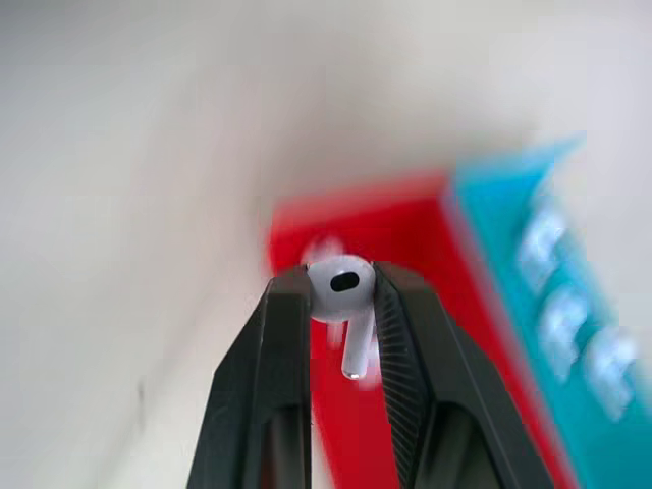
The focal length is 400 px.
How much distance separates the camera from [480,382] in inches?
2.39

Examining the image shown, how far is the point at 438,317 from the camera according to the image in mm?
70

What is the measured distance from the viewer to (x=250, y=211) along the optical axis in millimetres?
192

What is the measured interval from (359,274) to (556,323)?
0.131 meters

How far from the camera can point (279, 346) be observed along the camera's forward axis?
6.6 cm

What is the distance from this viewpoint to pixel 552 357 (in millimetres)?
173

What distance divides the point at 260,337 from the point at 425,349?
27 mm

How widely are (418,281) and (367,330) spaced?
1.33 inches

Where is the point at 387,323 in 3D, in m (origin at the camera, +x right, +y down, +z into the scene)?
(0.014, 0.017, 0.083)

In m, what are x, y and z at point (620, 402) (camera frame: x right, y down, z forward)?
(0.133, 0.071, 0.175)

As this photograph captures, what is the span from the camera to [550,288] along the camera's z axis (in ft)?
0.595

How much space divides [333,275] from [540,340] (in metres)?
0.127

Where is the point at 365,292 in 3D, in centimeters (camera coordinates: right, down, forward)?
(1.1, 1.2, 9.5)

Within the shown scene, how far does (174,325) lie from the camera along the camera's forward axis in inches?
6.69

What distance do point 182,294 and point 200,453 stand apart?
126 mm

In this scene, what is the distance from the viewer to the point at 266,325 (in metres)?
0.070

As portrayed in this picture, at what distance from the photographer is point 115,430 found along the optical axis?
15.5cm
